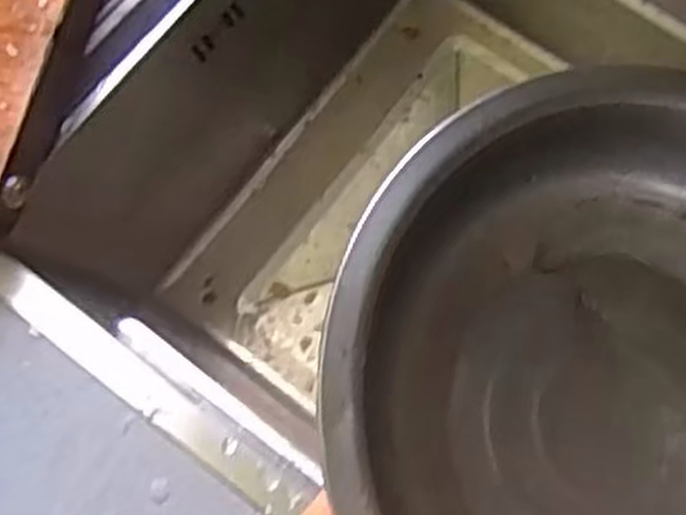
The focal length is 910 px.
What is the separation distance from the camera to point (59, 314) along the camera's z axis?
1.860 feet

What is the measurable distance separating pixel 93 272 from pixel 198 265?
0.275 feet

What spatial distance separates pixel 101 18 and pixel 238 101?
0.460 ft

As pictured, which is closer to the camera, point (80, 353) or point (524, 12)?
point (80, 353)

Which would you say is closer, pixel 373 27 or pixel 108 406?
pixel 108 406

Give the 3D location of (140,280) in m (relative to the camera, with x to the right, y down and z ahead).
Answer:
(-0.139, 0.013, 0.713)

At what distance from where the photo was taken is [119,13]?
1.910 ft

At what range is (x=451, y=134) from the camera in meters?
0.443

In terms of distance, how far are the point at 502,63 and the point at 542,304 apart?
270 mm

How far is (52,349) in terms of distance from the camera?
0.537m

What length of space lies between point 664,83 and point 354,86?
318 mm

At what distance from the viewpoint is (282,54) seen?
0.711 m

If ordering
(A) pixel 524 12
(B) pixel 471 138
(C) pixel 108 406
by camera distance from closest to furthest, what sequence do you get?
(B) pixel 471 138 < (C) pixel 108 406 < (A) pixel 524 12

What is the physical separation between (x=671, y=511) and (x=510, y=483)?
91mm

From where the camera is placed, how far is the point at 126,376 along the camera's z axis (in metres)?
0.534

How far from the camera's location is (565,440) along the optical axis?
0.512 metres

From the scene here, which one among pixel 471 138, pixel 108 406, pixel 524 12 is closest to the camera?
pixel 471 138

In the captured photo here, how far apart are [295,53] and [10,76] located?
23.2 centimetres

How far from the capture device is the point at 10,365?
1.772ft

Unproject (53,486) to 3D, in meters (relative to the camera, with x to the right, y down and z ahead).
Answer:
(-0.140, 0.113, 0.518)

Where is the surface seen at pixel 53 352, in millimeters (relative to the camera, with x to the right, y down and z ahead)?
(-147, 47, 536)

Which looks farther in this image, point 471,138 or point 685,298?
point 685,298

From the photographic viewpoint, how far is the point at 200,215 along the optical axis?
72.0 cm
